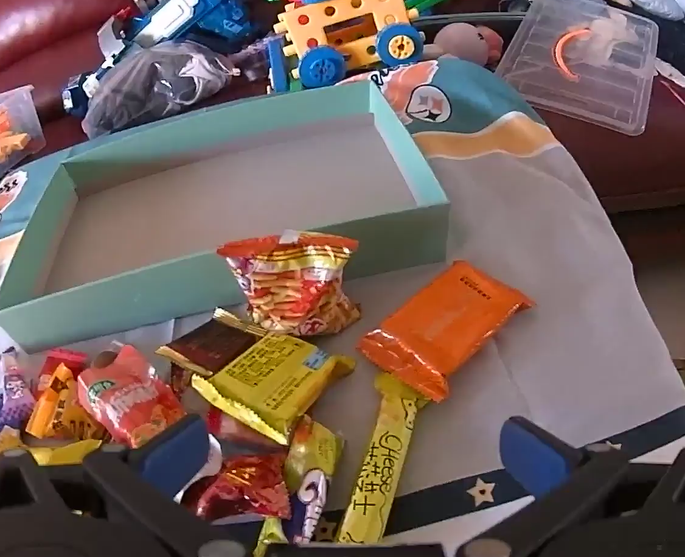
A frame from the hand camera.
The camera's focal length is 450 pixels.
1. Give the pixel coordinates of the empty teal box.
column 221, row 298
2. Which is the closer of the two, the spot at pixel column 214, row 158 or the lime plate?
Can't see any lime plate
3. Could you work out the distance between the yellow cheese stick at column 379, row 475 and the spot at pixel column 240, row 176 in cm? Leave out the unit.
34.1
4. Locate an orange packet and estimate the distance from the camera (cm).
column 449, row 316, 28.8 cm
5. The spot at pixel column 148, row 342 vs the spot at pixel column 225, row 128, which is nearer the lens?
spot at pixel column 148, row 342
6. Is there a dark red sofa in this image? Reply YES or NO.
YES
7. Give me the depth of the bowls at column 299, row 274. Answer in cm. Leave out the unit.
Not in frame
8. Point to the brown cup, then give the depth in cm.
Brown cup not visible
